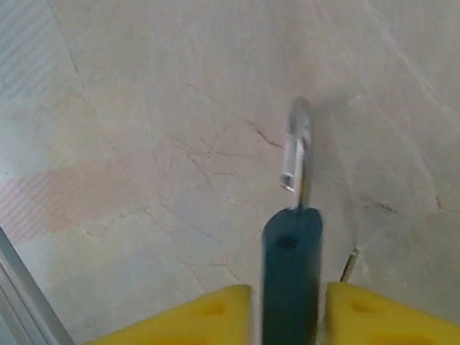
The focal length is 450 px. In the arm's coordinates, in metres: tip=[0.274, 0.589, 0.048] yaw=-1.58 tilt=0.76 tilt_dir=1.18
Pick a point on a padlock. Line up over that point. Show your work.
Padlock: at (293, 284)
Spot straight below the gripper: (286, 307)
Gap right in the image ~ 0.003 m
Gap up in the image ~ 0.007 m
Image right, in the arm's axes = (cos(yaw), sin(yaw)) = (cos(-1.58), sin(-1.58)) = (-0.009, -1.000)
Image up, in the arm's axes = (-sin(yaw), cos(yaw)) = (1.000, -0.009)
Move = gap right * image right + gap up * image up = 0.003 * (-0.009, -1.000) + 0.007 * (1.000, -0.009) = (0.007, -0.003) m
Target = tip + move = (0.274, 0.589) + (0.007, -0.003) = (0.281, 0.586) m
Length of the move = sqrt(0.007**2 + (-0.003)**2) = 0.008 m
Already lined up (within 0.02 m)? 0.008 < 0.02, so yes
